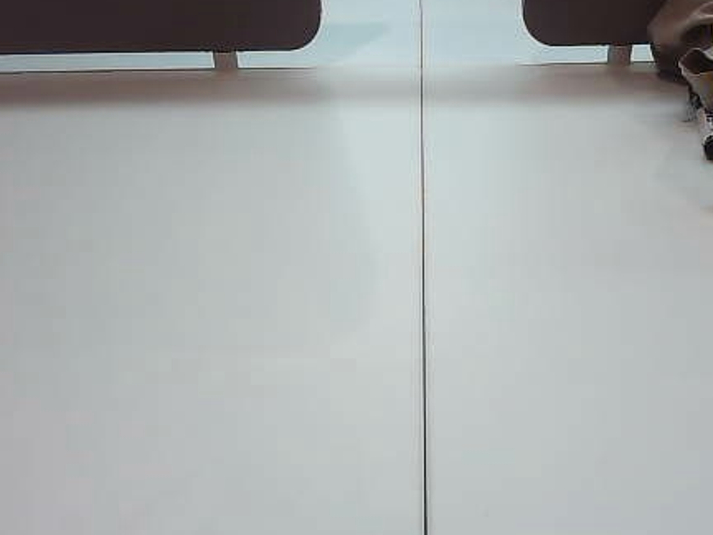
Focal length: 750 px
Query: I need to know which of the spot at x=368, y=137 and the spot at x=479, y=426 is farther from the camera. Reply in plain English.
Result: When the spot at x=368, y=137 and the spot at x=479, y=426 are compared by camera distance, the farther is the spot at x=368, y=137.
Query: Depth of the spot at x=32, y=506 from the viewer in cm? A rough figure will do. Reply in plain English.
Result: In this image, the depth of the spot at x=32, y=506 is roughly 30 centimetres.
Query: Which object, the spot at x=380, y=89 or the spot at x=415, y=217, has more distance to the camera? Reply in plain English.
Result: Comparing how far the spot at x=380, y=89 and the spot at x=415, y=217 are from the camera, the farther is the spot at x=380, y=89.
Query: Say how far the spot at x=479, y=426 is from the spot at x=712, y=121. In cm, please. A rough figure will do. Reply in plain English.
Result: distance from the spot at x=479, y=426 to the spot at x=712, y=121 is roughly 39 centimetres
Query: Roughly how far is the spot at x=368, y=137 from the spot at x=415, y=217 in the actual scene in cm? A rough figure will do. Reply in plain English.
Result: The segment joining the spot at x=368, y=137 and the spot at x=415, y=217 has a length of 14 centimetres.
